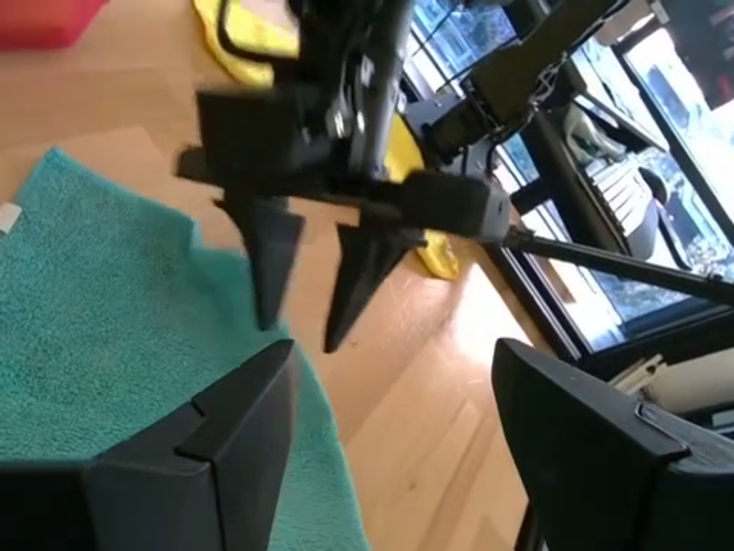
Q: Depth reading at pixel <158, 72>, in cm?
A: 39.9 cm
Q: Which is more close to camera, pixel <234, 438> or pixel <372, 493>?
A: pixel <234, 438>
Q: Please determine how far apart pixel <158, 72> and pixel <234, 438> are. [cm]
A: 41.3 cm
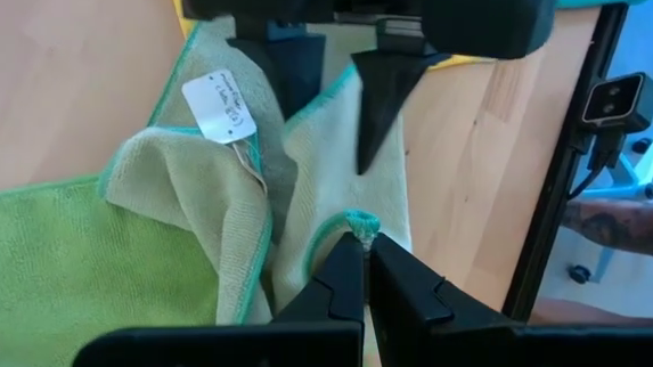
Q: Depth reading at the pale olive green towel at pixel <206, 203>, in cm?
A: 23.6 cm
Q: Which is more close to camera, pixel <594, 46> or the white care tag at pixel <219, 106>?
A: the white care tag at pixel <219, 106>
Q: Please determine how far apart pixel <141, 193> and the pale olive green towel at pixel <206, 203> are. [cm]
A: 4.2 cm
